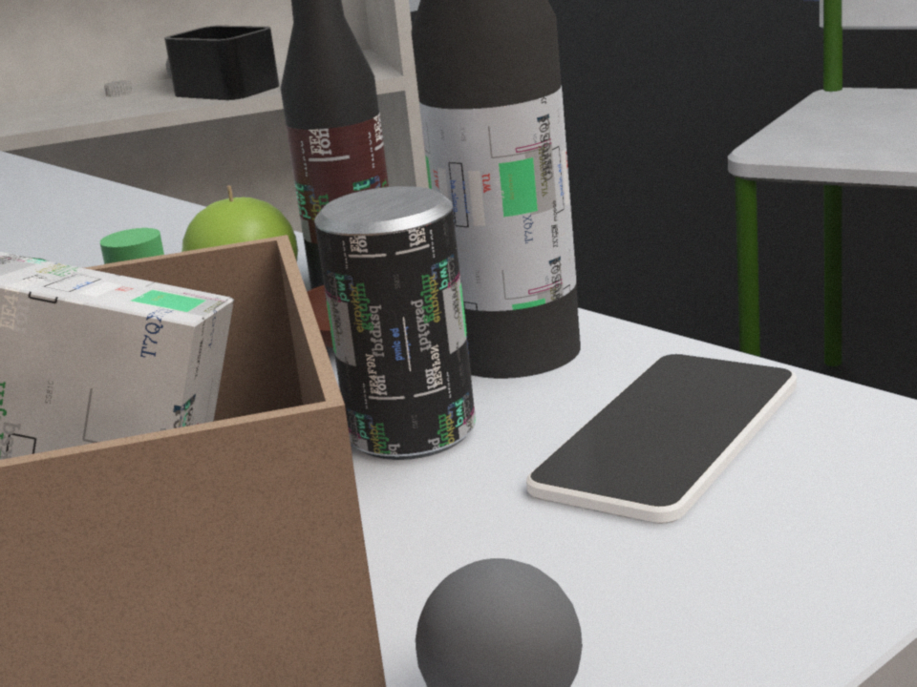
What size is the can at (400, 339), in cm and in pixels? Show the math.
Real size: about 13.3 cm
Edges: (379, 188), (418, 457)
Size in pixels = sqrt((418 - 379)^2 + (457 - 188)^2) = 272 px
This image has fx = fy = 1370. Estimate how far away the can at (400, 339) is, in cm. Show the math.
Depth = focal length * real size / size in pixels = 1370 * 13.3 / 272 = 67.0 cm
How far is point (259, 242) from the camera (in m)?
0.623
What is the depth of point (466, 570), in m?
0.467
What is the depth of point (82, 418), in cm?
47.8
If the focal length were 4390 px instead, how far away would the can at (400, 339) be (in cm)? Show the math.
Depth = focal length * real size / size in pixels = 4390 * 13.3 / 272 = 214.7 cm
